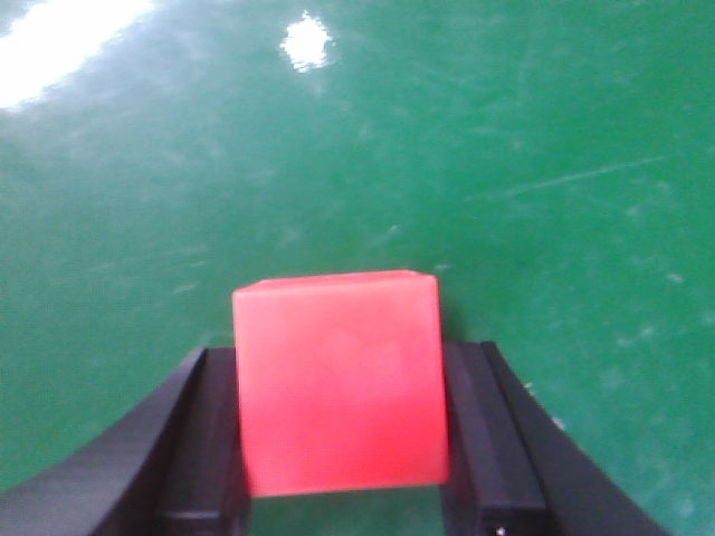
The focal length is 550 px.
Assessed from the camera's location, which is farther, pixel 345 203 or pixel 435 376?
pixel 345 203

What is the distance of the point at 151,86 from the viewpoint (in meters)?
0.141

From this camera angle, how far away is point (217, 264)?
140 mm

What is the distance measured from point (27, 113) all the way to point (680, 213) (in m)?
0.169

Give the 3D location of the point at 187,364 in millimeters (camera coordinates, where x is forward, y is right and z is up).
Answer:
(105, -30, -23)

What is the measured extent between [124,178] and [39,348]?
0.153ft

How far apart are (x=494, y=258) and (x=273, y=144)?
6.4 cm

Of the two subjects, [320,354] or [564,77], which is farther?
[564,77]

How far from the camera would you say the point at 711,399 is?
0.466 feet

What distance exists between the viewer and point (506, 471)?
82mm

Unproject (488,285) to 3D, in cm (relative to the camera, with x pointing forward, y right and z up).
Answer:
(14.2, 3.7, -1.1)

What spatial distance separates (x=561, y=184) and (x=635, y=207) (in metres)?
0.020

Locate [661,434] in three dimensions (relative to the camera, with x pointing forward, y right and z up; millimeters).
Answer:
(142, 81, -49)

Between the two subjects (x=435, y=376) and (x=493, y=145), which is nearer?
(x=435, y=376)

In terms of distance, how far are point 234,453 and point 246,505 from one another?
1.4 centimetres

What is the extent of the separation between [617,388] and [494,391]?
6.5 cm

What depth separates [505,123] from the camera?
14.4 centimetres

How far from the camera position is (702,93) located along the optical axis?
14.6 cm

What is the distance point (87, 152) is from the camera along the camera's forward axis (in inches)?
5.49

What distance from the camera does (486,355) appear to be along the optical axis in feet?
0.346

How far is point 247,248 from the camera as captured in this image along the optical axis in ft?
0.459
